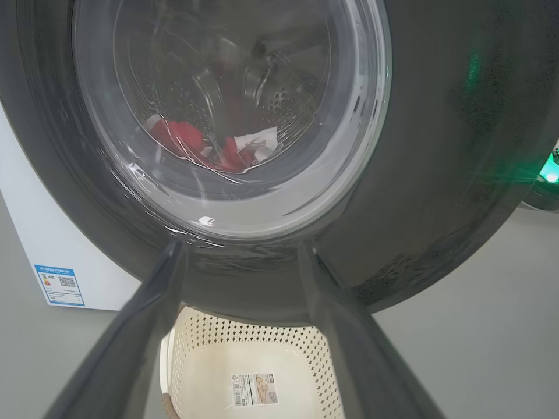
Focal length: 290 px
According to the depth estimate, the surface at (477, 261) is 36.9 inches from the camera.
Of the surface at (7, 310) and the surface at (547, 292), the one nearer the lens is the surface at (7, 310).
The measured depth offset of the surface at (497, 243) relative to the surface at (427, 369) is 16.7 inches.
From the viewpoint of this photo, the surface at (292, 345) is 22.3 inches away.
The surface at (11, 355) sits 17.0 inches from the camera.
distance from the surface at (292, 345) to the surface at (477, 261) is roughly 27.3 inches
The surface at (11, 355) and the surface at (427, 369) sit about 31.1 inches from each other.
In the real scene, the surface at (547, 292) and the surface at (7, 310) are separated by 53.7 inches, point to point.
